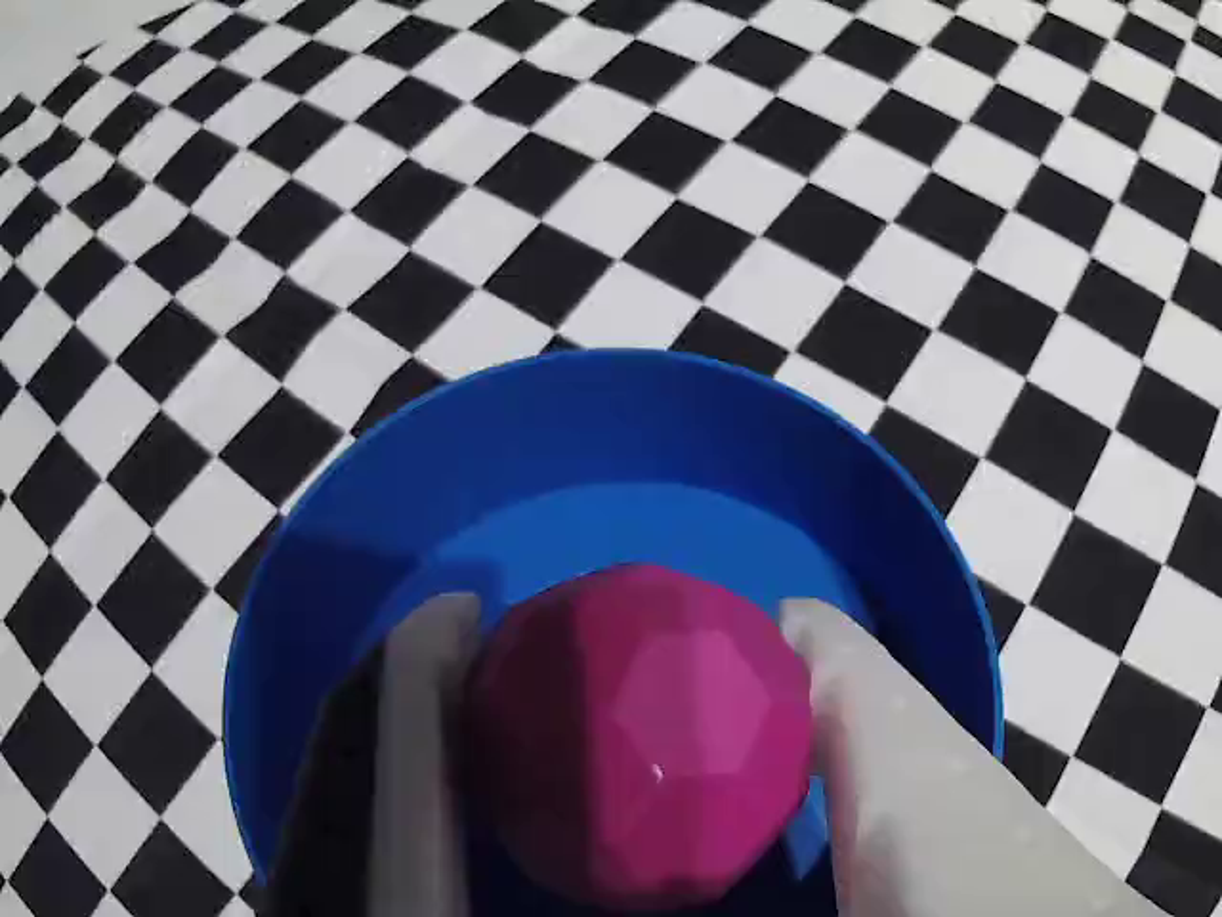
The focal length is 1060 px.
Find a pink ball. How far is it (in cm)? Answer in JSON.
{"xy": [638, 707], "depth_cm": 8.7}
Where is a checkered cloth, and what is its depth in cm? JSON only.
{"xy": [287, 214], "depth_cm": 22.3}
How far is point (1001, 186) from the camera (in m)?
0.221
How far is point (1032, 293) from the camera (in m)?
0.206
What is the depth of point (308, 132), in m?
0.236
